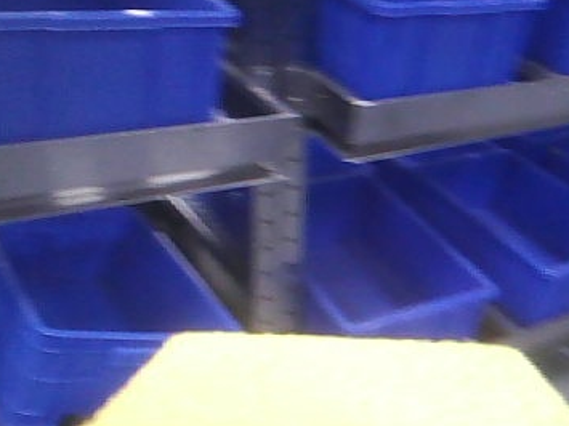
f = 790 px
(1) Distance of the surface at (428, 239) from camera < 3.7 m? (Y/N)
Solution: Y.
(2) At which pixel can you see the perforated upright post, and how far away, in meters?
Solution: (270, 213), 1.21 m
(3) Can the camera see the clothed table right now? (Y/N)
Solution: N.
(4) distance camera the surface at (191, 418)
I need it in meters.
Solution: 0.08 m.
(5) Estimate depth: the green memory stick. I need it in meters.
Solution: No green memory stick visible.
